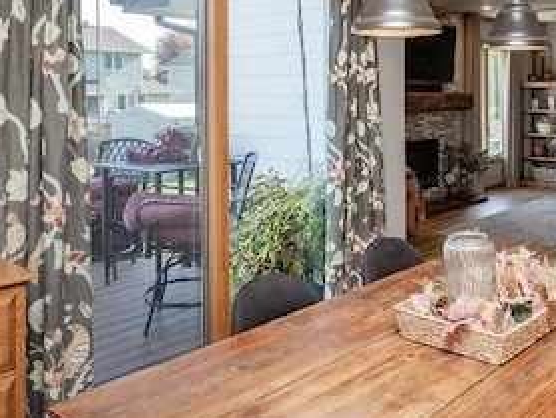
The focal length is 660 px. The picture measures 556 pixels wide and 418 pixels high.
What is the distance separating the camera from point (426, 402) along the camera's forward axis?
1.45 m

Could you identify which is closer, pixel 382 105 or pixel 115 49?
pixel 115 49

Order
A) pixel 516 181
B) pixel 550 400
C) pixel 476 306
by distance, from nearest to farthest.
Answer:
pixel 550 400 < pixel 476 306 < pixel 516 181

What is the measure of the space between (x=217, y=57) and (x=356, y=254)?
1.45m

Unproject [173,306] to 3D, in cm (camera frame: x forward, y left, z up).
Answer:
(346, 51, -47)

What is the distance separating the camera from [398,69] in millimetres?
4151

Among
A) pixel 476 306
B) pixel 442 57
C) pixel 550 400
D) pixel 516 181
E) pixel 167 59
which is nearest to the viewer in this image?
pixel 550 400

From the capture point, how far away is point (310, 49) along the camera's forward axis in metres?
3.81

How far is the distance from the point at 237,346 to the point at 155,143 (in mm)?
1624

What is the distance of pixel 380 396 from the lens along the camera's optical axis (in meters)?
1.48

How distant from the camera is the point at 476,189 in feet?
30.0

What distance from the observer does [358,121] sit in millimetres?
3890

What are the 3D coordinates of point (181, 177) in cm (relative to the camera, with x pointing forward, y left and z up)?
(334, 46, 16)

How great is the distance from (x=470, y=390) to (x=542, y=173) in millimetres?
9244

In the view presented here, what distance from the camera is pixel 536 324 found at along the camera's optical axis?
5.77 ft

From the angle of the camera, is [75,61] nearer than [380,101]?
Yes

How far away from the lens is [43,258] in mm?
2668

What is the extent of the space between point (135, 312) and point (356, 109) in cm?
165

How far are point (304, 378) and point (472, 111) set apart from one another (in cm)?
811

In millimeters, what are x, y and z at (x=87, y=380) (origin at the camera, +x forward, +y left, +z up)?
(2839, 744, -668)

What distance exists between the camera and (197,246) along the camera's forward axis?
344 cm

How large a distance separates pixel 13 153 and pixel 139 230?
2.80 ft

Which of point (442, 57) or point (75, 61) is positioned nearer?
point (75, 61)
